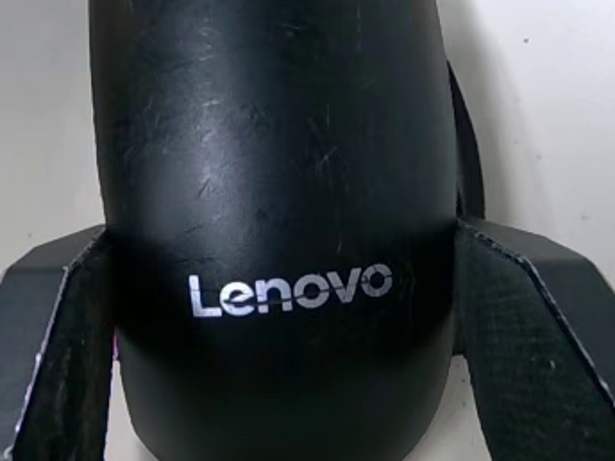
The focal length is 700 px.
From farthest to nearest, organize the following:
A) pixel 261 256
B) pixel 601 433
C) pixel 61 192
1. pixel 61 192
2. pixel 261 256
3. pixel 601 433

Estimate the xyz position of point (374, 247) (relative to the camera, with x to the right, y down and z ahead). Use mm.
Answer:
(8, 2, 92)

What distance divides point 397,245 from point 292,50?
0.030 meters

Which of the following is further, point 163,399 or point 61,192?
point 61,192

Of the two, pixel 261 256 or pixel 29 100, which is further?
pixel 29 100

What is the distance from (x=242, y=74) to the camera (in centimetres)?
9.5

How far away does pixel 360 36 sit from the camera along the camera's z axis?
0.100 meters

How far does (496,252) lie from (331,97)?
29mm

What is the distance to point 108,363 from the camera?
9.0 centimetres

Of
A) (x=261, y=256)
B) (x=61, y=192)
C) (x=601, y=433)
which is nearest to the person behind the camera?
(x=601, y=433)

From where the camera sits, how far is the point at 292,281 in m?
0.088

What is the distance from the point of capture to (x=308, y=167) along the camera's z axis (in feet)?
0.299

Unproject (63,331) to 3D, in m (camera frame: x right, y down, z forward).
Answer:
(-0.025, 0.010, 0.069)

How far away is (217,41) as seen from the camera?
0.096 m

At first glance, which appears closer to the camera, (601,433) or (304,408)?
(601,433)

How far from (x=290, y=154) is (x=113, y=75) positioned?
3.3 cm

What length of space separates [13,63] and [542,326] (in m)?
0.110

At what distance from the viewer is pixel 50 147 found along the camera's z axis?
0.124 metres

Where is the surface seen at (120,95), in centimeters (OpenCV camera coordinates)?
(-2.8, -2.0, 10.1)

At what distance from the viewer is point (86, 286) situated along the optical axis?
81 millimetres

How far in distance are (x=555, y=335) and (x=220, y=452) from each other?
0.044 meters

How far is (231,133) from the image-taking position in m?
0.092

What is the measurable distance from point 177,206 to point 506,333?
43 mm
